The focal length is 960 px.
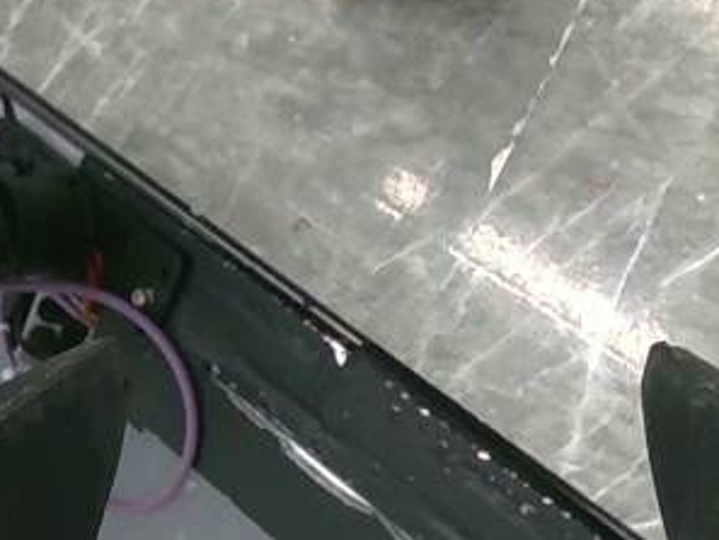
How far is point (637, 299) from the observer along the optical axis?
0.426 m

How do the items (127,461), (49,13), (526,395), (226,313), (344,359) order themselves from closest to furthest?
(526,395) < (344,359) < (226,313) < (127,461) < (49,13)

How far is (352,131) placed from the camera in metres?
0.511

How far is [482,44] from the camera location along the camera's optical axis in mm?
467

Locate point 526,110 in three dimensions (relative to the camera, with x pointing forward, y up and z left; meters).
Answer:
(0.455, 0.077, -0.081)

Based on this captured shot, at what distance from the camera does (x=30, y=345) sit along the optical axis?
2.103 feet

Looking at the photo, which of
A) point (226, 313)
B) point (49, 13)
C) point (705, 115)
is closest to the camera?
point (705, 115)

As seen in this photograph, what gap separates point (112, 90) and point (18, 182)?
8.4cm

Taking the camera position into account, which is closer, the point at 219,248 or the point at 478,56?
the point at 478,56

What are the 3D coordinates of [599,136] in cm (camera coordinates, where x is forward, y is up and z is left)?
(43.5, 6.2, -11.1)

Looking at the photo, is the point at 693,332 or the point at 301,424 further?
the point at 301,424

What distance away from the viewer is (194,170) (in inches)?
22.59

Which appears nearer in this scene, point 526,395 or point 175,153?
point 526,395

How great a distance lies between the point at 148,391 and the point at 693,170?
1.132 feet

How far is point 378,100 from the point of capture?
0.501 metres

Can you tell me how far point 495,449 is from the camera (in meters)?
0.468

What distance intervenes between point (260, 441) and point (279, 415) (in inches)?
0.81

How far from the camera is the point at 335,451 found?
1.695 feet

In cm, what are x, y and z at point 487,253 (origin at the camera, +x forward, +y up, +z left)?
(46.7, 0.8, -6.3)

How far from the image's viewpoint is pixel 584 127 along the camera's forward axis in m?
0.439

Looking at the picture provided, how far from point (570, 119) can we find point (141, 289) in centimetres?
28.4

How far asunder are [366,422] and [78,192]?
24.2 centimetres

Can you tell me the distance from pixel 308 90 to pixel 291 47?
2.8 centimetres
